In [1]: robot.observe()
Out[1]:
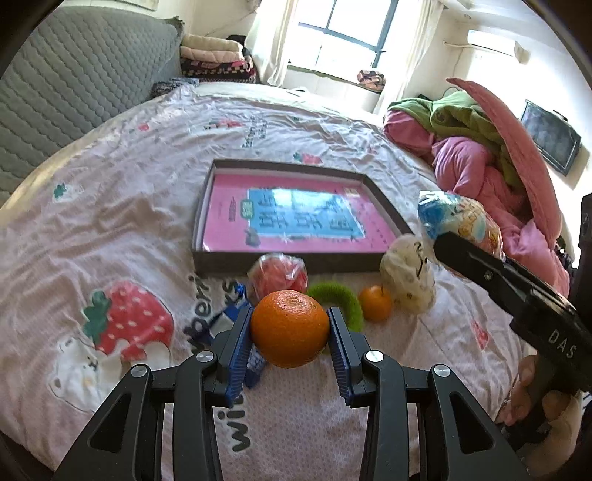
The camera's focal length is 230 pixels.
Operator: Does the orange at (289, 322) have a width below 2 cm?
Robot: No
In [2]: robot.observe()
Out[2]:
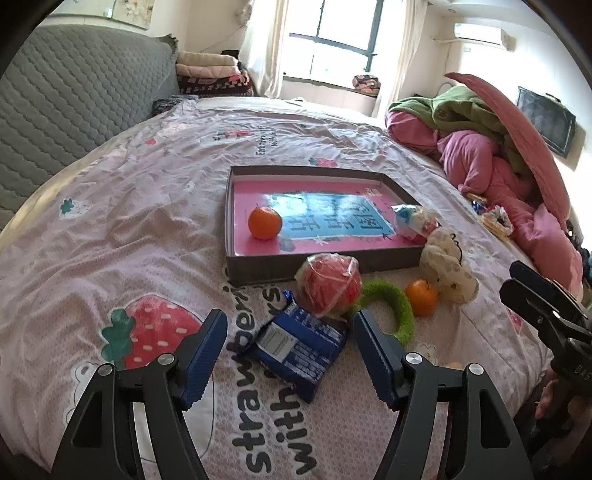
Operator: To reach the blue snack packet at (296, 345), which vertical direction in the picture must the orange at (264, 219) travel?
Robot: Down
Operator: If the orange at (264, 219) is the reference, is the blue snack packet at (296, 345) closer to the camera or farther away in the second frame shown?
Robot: Closer
